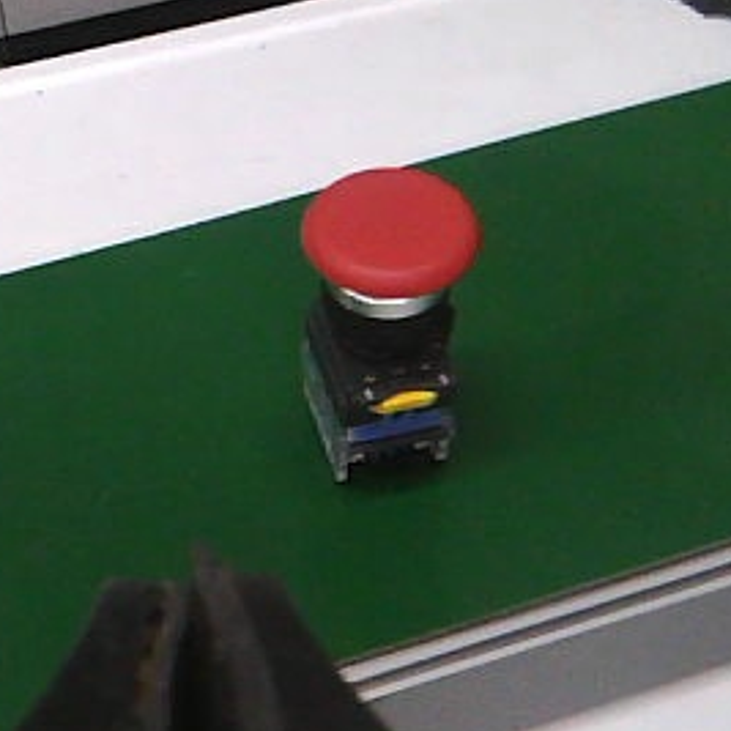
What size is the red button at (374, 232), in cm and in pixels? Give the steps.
Real size ~ 3.7 cm
Edge pixels: (302, 232), (480, 232)
Size in pixels = 480 - 302 = 178 px
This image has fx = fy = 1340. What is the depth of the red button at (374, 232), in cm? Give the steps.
Distance from the camera = focal length * real size / size in pixels = 1340 * 3.7 / 178 = 27.9 cm
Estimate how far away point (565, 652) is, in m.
0.34
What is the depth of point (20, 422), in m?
0.36
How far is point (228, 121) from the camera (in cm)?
53.2
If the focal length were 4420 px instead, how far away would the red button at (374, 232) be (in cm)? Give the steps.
Distance from the camera = focal length * real size / size in pixels = 4420 * 3.7 / 178 = 91.9 cm
